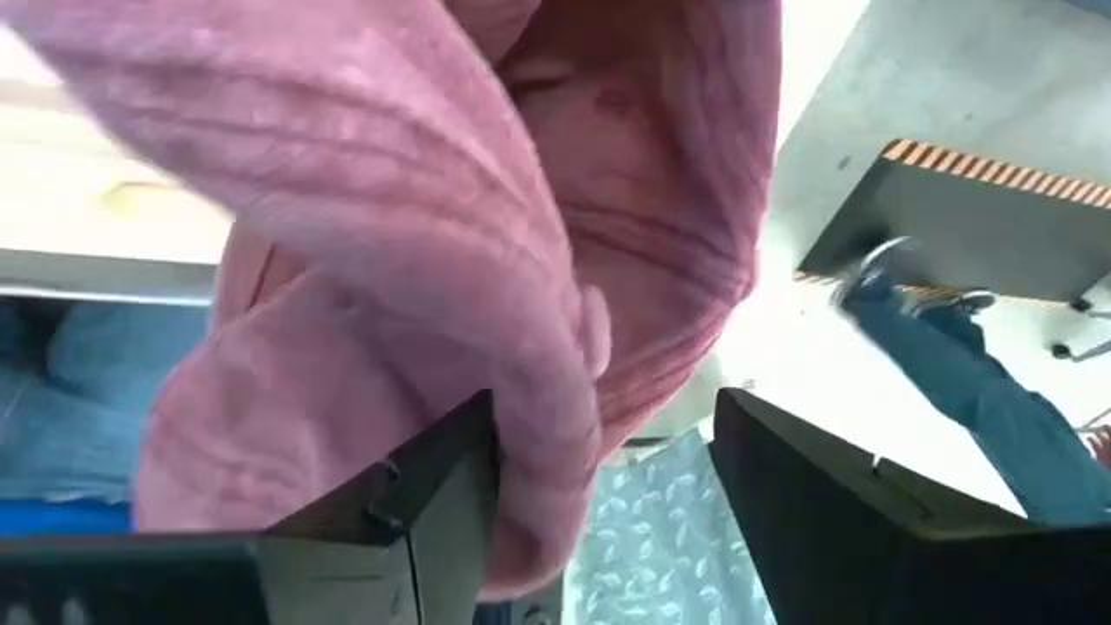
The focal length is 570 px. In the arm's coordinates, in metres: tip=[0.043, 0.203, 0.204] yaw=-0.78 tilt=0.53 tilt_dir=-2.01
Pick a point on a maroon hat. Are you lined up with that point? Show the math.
Maroon hat: at (565, 391)
Spot straight below the gripper: (570, 235)
Gap right in the image ≈ -0.012 m
Gap up in the image ≈ 0.019 m (measured in the arm's xy plane; from this camera angle, the point appears below the landing spot)
Image right, in the arm's axes = (cos(yaw), sin(yaw)) = (cos(-0.78), sin(-0.78)) = (0.711, -0.703)
Image up, in the arm's axes = (-sin(yaw), cos(yaw)) = (0.703, 0.711)
Move = gap right × image right + gap up × image up = -0.012 × (0.711, -0.703) + 0.019 × (0.703, 0.711) = (0.005, 0.022) m
Target = tip + move = (0.043, 0.203) + (0.005, 0.022) = (0.048, 0.225) m
Length of the move = √(0.005² + 0.022²) = 0.023 m
Lined up (within 0.02 m)? 0.023 ≥ 0.02, so no
